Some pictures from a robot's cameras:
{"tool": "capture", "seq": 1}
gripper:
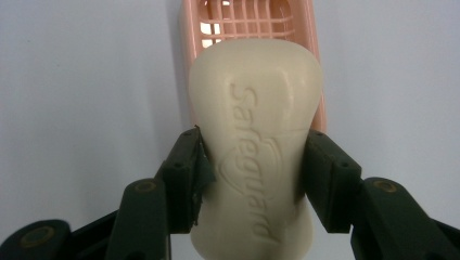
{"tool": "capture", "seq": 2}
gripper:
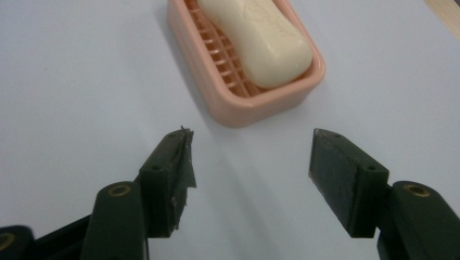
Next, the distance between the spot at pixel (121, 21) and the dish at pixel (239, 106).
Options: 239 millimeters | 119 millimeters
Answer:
119 millimeters
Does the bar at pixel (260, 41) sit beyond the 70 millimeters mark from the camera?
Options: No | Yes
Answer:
Yes
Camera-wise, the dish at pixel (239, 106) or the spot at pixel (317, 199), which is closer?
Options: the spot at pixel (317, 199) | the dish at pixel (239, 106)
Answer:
the dish at pixel (239, 106)
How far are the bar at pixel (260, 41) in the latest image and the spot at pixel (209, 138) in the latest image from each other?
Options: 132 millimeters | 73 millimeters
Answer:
73 millimeters
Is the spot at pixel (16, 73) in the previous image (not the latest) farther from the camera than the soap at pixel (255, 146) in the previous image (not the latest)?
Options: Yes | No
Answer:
Yes
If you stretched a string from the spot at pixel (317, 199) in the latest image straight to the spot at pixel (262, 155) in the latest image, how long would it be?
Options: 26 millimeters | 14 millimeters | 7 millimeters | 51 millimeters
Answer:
51 millimeters
